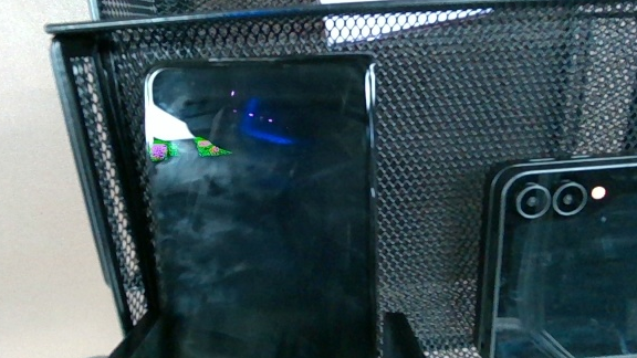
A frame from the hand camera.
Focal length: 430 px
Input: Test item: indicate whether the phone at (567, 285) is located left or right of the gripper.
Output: Right
